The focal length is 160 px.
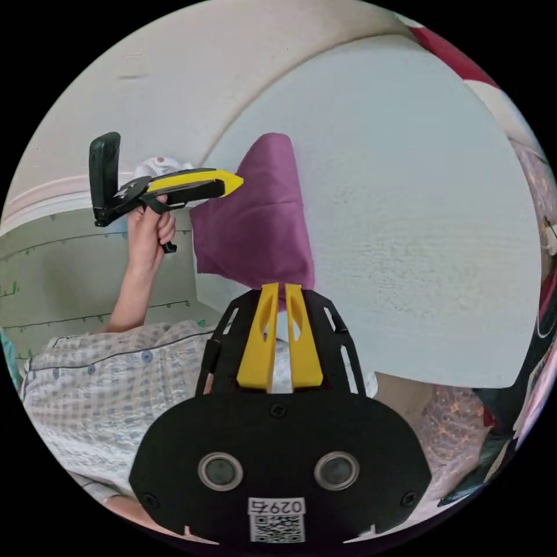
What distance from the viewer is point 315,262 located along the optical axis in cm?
22.3

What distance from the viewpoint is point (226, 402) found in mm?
45

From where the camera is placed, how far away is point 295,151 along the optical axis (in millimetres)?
213

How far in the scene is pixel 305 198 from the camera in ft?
0.715

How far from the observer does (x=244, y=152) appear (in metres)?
0.303

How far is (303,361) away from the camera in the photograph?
0.066 metres

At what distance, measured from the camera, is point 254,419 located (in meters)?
0.041

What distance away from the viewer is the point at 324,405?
0.044m

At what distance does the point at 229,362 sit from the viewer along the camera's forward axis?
0.214ft

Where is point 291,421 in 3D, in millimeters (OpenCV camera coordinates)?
(4, 44, 40)

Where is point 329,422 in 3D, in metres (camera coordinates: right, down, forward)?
(0.016, 0.045, 0.039)

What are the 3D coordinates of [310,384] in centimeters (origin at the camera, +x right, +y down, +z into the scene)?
(1.3, 4.1, 5.8)
